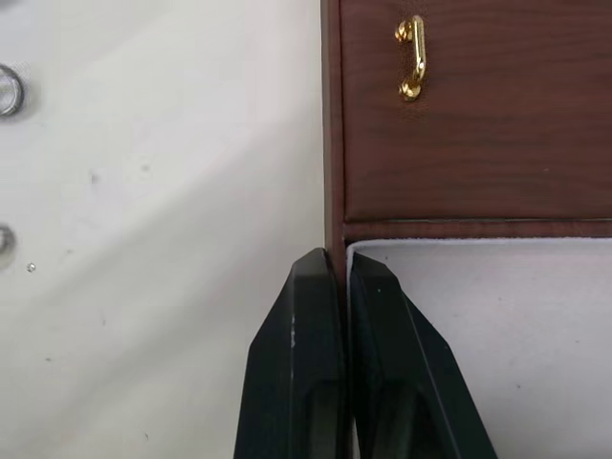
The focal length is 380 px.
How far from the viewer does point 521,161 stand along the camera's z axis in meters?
0.09

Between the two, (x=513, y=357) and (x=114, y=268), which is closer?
(x=513, y=357)

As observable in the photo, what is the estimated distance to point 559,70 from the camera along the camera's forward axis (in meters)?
0.10

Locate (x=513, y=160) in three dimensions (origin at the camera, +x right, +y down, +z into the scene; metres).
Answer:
(0.051, -0.017, 0.091)

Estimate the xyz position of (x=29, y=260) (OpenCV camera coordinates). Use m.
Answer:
(-0.110, 0.013, 0.147)

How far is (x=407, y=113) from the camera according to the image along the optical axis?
9.2 centimetres

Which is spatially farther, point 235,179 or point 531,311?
point 235,179

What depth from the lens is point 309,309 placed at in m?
0.07

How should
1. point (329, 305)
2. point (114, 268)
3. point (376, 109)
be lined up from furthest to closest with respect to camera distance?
point (114, 268) > point (376, 109) > point (329, 305)

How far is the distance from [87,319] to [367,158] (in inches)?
4.83

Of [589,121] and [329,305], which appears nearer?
[329,305]

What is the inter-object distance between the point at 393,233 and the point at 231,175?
0.09 metres

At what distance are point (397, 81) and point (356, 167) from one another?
24 mm

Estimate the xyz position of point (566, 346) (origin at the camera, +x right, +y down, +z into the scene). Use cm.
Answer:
(6.9, 3.1, 9.8)

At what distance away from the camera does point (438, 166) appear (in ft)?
0.29

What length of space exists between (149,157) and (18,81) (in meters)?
0.07

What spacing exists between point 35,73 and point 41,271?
0.09 m

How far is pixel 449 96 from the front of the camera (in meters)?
0.09

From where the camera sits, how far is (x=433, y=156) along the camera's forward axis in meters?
0.09

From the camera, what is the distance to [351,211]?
0.09m

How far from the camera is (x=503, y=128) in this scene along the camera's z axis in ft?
0.30

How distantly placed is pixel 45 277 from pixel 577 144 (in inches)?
7.19

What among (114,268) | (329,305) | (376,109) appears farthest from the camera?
(114,268)
